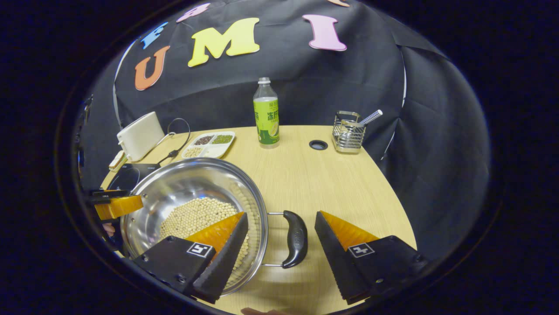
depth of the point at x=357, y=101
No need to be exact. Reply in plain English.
Close to 0.55 metres.
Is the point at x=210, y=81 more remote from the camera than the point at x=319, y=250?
yes
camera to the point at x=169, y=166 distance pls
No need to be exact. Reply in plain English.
Depth: 0.21 metres.
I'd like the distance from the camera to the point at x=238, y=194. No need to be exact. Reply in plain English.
The point at x=238, y=194 sits about 0.21 metres away.
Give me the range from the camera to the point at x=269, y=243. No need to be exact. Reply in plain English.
I'd say 0.18 metres.
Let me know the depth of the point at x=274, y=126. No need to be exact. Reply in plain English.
Looks like 0.35 metres.
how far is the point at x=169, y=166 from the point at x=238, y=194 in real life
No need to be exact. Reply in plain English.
Roughly 0.16 metres in a straight line.
